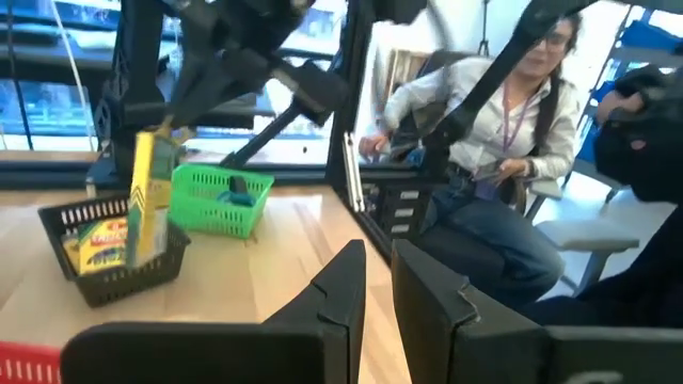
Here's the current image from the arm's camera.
| fingertips to the red basket @ (29, 363) along approach axis | 0.089 meters |
| Hand cam up/down from the gripper's centerline for the red basket @ (29, 363) | down |
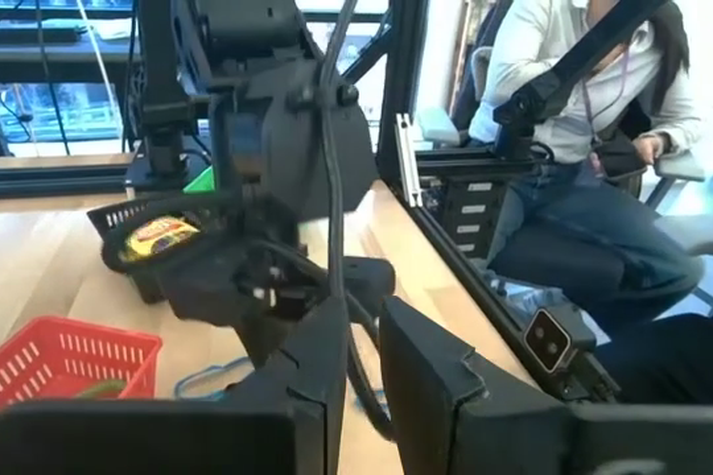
| fingertips to the red basket @ (66, 354) along approach axis | 0.200 meters |
| Hand cam up/down from the gripper's centerline for the red basket @ (66, 354) | down |
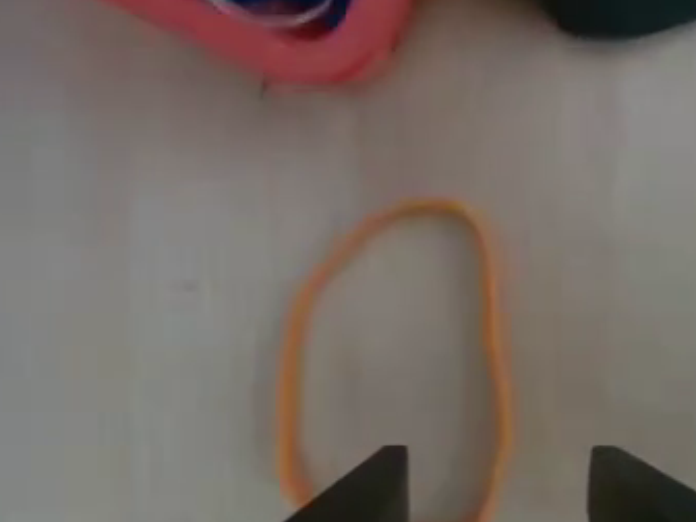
| Hand cam up/down from the gripper's centerline for the red basket @ (334, 56) | up |
